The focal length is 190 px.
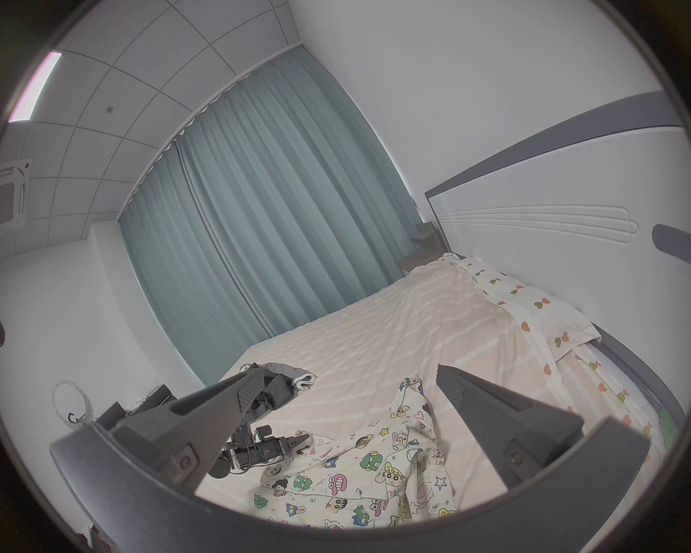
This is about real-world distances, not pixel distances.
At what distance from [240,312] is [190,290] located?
710mm

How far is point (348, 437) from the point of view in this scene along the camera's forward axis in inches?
14.80

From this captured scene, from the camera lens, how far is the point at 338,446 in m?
0.36

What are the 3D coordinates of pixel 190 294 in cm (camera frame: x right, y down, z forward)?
(-174.5, 20.1, 172.4)

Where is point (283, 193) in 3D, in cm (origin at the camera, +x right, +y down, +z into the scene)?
(-52.0, -70.3, 145.9)

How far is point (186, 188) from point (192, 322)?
1518 mm

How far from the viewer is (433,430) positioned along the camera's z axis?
0.27 meters

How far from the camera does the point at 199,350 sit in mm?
1903

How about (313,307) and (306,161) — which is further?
(313,307)

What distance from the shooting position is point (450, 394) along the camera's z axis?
80 mm

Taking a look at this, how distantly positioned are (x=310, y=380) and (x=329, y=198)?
1.31 meters

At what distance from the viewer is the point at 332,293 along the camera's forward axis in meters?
1.64

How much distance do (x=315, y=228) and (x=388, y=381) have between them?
4.269ft

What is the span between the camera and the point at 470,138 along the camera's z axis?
422 mm

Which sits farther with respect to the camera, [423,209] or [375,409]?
[423,209]

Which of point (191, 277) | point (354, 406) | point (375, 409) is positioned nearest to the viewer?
point (375, 409)

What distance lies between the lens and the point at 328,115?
1289 mm

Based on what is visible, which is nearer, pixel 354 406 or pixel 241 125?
pixel 354 406

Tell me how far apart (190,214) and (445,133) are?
2.18 m

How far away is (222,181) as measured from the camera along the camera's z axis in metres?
1.44

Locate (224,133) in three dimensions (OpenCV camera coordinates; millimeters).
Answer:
(-1184, -1396, 1334)

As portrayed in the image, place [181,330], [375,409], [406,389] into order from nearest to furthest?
1. [406,389]
2. [375,409]
3. [181,330]

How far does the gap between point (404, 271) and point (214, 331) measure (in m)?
2.13
